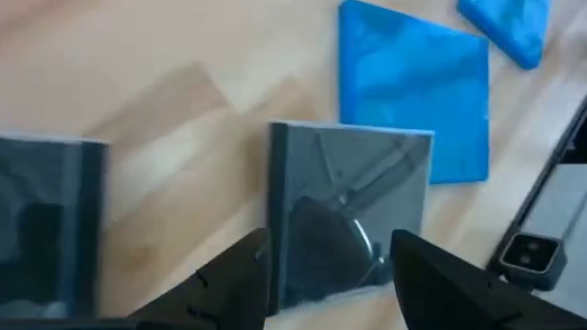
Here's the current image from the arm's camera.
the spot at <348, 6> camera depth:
0.269 m.
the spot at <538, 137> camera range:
0.428 m.
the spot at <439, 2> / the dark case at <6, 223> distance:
0.357 m.
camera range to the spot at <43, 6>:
0.181 m.
